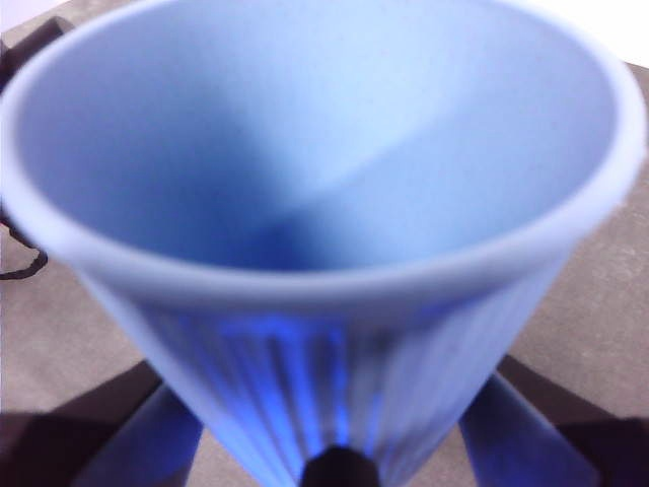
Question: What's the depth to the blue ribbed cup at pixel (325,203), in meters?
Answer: 0.124m

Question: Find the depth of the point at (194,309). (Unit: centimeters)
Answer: 4.7cm

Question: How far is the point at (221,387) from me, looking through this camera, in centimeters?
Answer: 6.3cm

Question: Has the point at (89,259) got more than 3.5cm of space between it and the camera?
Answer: yes

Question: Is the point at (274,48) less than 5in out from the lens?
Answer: yes

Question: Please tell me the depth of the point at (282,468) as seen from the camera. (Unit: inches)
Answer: 3.3in

